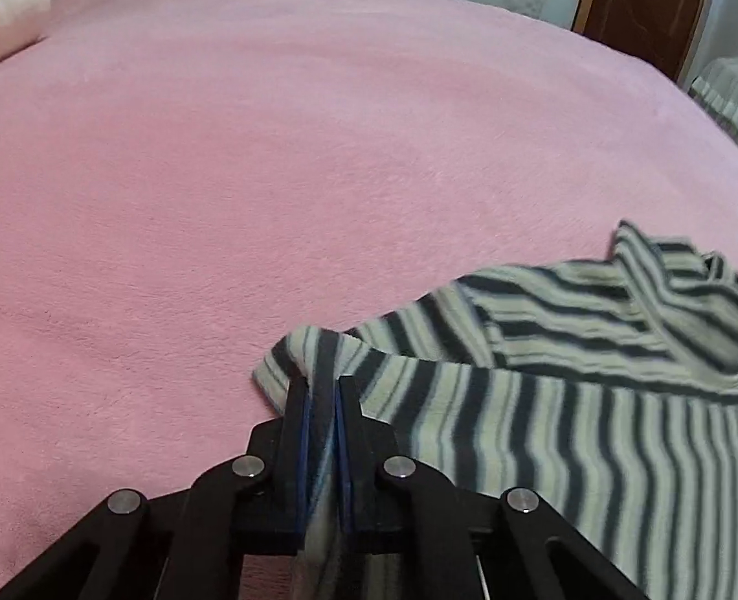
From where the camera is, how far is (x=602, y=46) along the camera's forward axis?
33.25 inches

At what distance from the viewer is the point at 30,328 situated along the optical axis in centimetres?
12.3

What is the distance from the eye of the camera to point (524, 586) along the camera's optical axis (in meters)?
0.051

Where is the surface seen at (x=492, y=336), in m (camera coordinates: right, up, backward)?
(0.047, -0.014, -0.146)

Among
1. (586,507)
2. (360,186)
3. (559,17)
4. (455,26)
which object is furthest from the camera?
(559,17)

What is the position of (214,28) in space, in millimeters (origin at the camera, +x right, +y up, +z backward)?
(-185, 347, -395)

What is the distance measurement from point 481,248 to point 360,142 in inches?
4.13

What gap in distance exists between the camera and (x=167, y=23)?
421 millimetres

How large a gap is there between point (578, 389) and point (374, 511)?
105 mm

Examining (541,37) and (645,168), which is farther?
(541,37)

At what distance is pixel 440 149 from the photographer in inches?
9.65

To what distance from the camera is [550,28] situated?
82.6cm

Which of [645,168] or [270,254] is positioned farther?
[645,168]

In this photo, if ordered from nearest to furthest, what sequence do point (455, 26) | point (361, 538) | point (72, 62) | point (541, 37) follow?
point (361, 538) < point (72, 62) < point (455, 26) < point (541, 37)

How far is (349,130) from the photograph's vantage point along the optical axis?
24.4 centimetres

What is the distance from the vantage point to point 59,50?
34.5 cm

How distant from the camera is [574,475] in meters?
0.114

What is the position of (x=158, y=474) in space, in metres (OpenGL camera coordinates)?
(-0.065, -0.056, -0.105)

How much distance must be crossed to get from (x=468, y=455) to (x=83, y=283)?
0.549 feet

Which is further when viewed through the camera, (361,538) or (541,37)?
(541,37)

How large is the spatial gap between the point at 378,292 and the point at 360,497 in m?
0.100

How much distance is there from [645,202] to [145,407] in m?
0.359

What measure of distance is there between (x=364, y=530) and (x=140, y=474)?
82 millimetres
